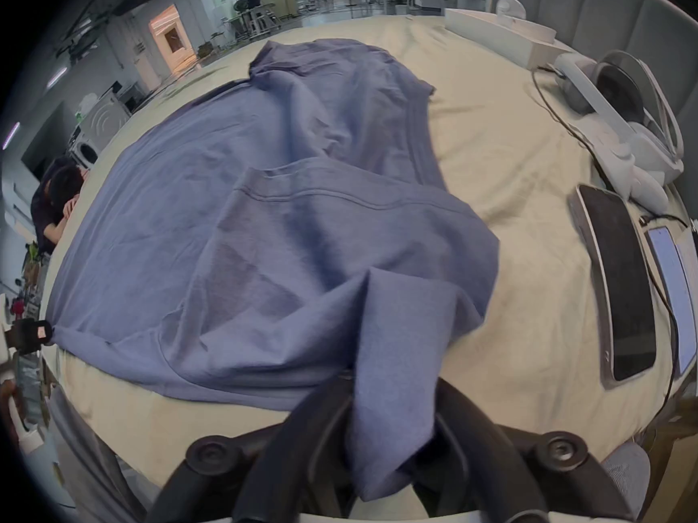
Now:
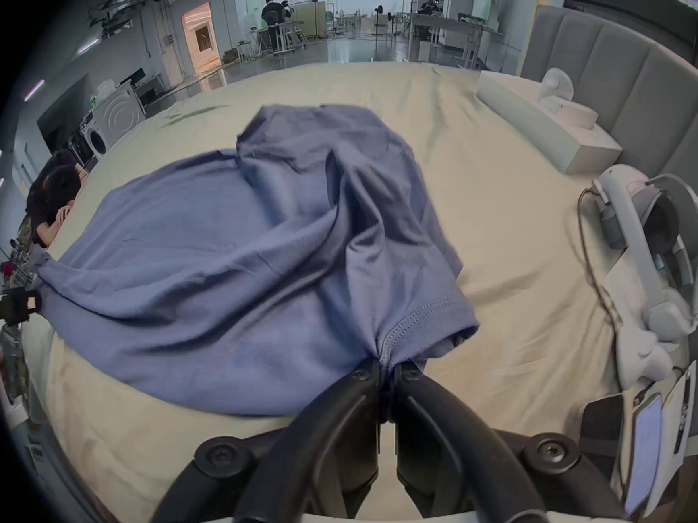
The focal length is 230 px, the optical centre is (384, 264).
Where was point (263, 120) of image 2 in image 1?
[269, 49]
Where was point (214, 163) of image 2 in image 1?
[228, 90]
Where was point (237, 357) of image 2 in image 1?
[258, 164]
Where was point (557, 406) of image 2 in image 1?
[549, 183]
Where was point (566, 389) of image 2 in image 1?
[554, 173]
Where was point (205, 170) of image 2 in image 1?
[220, 96]
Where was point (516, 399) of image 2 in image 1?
[504, 167]
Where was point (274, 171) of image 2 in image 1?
[283, 74]
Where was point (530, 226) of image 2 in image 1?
[491, 85]
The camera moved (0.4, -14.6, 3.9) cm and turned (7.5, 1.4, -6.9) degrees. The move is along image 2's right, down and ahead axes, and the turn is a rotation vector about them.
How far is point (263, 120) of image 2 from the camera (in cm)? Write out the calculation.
Match in image 1: (269, 49)
Lens distortion: too large to triangulate
Depth by eye ≈ 23.8 cm
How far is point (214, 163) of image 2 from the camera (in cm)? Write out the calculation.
Match in image 1: (228, 90)
Lens distortion: too large to triangulate
Depth by eye ≈ 25.1 cm
